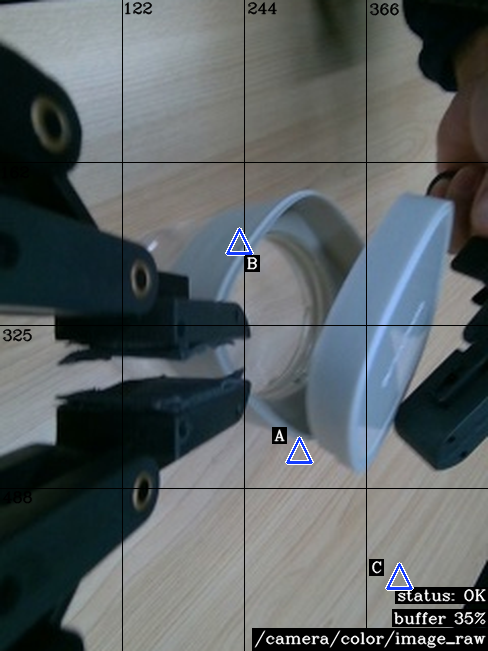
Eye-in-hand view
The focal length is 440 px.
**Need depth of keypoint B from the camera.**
12.6 cm

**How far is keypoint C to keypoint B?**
39.1 cm

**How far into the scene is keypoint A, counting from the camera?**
30.4 cm

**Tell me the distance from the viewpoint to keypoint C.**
39.3 cm

